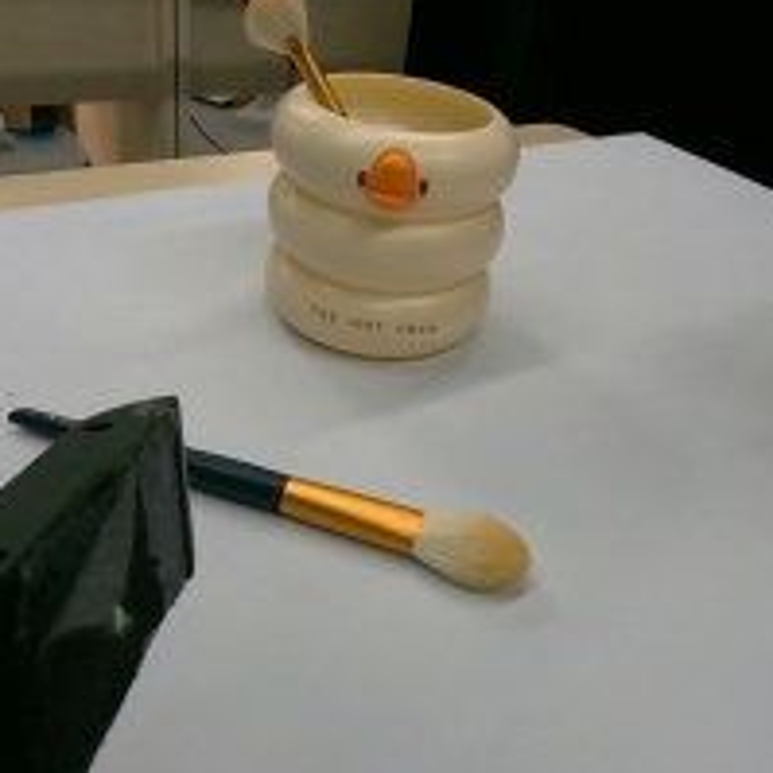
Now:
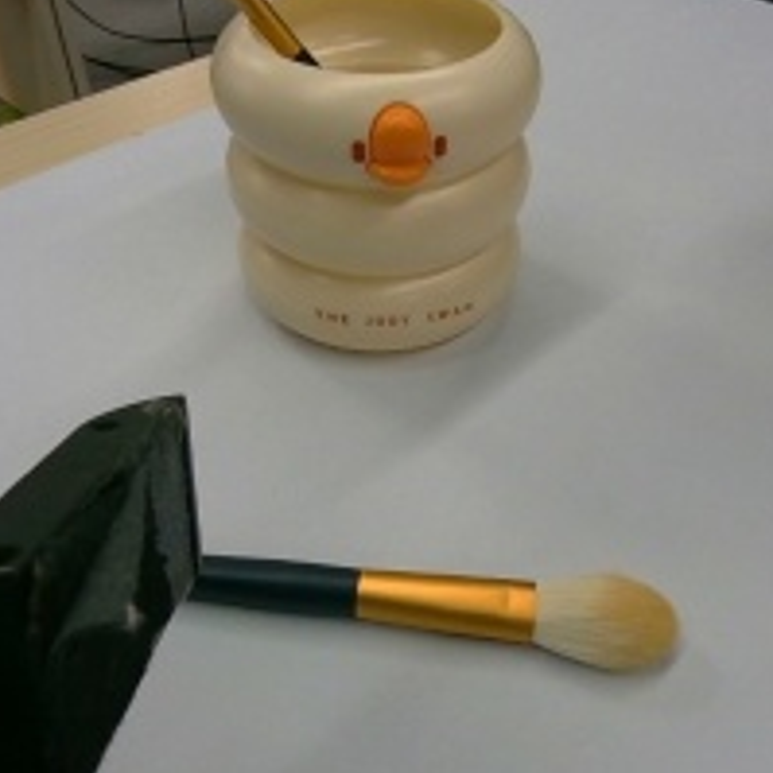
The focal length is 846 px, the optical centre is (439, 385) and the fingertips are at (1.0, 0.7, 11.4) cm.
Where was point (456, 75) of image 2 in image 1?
[447, 142]
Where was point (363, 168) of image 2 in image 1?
[363, 193]
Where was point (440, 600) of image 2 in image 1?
[347, 508]
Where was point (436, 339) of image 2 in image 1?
[405, 354]
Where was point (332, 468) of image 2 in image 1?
[294, 421]
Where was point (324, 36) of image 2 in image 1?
[365, 115]
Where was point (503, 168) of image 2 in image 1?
[480, 223]
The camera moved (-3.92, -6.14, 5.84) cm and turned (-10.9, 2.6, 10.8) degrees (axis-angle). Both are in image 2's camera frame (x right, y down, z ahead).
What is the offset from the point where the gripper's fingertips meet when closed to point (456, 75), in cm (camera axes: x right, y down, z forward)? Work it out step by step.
Match in image 1: (447, 142)
Lens distortion: small
Without the rotation = (447, 142) rotated by (10.9, -2.6, -10.8) degrees = (343, -37)
Shift in x = 343 − 456 = -113 px
Pixels from centre = 343 − 439 = -96 px
Depth = (focal length × move right − pixels from centre × move ahead) ÷ shift = (846 × (-3.92) − (-96) × 5.84) ÷ (-113) = (-3316.32 − (-560.64)) ÷ (-113) = -2755.68 ÷ (-113) = 24.4 cm
Right of the camera = (x − centre x) × depth ÷ focal length = (456 − 439) × 24.4 ÷ 846 = 0.5 cm
Down from the camera = (y − centre y) × depth ÷ focal length = (75 − 385) × 24.4 ÷ 846 = -8.9 cm
From the fingertips = (right, down, depth) − fingertips = (0.5, -8.9, 24.4) − (1.0, 0.7, 11.4) = (-0.5, -9.6, 13.0) cm
Between the fingers? no
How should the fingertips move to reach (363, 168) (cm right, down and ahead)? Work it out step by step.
Match in image 1: (363, 193)
Lens distortion: small
Without the rotation = (363, 193) rotated by (10.9, -2.6, -10.8) degrees = (265, 36)
Shift in y = 36 − 168 = -132 px
Pixels from centre = 36 − 385 = -349 px
Depth = (focal length × move down − pixels from centre × move ahead) ÷ shift = (846 × (-6.14) − (-349) × 5.84) ÷ (-132) = (-5194.44 − (-2038.16)) ÷ (-132) = -3156.28 ÷ (-132) = 23.9 cm
Right of the camera = (x − centre x) × depth ÷ focal length = (363 − 439) × 23.9 ÷ 846 = -2.1 cm
Down from the camera = (y − centre y) × depth ÷ focal length = (168 − 385) × 23.9 ÷ 846 = -6.1 cm
From the fingertips = (right, down, depth) − fingertips = (-2.1, -6.1, 23.9) − (1.0, 0.7, 11.4) = (-3.1, -6.8, 12.5) cm
Between the fingers? no
